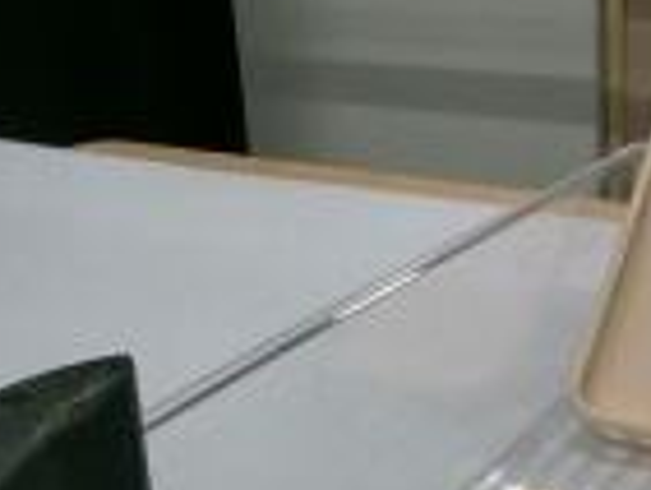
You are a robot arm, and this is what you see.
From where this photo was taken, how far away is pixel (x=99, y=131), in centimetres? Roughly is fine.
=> Around 175cm.
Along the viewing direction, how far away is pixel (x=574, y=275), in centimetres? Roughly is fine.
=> The camera is 32cm from pixel (x=574, y=275).
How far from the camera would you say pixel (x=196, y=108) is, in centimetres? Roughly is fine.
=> About 176cm from the camera.
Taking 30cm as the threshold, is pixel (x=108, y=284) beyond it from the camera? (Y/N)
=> Y
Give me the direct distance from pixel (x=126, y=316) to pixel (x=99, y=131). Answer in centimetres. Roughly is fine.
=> They're about 136cm apart.
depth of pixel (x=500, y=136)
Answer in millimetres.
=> 1703mm.
